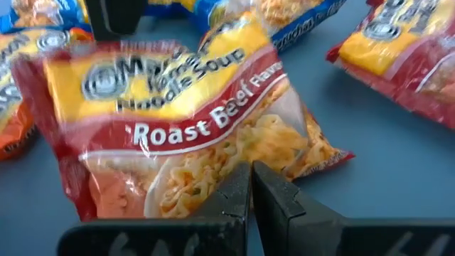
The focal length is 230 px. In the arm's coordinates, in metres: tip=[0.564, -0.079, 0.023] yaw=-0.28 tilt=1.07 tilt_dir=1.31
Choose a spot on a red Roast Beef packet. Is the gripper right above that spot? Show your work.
Red Roast Beef packet: at (184, 142)
Going straight down, the gripper lands at: (250, 170)
Offset right in the picture ≈ -0.029 m
Offset up in the picture ≈ 0.002 m
Picture right, in the arm's axes = (cos(yaw), sin(yaw)) = (cos(-0.28), sin(-0.28)) = (0.961, -0.276)
Picture up, in the arm's axes = (-sin(yaw), cos(yaw)) = (0.276, 0.961)
Move = offset right · picture right + offset up · picture up = -0.029 · (0.961, -0.276) + 0.002 · (0.276, 0.961) = (-0.027, 0.010) m
Goal = tip + move = (0.564, -0.079) + (-0.027, 0.010) = (0.537, -0.069) m
Length of the move = √((-0.027)² + 0.010²) = 0.029 m
Lined up (within 0.02 m)? 0.029 ≥ 0.02, so no
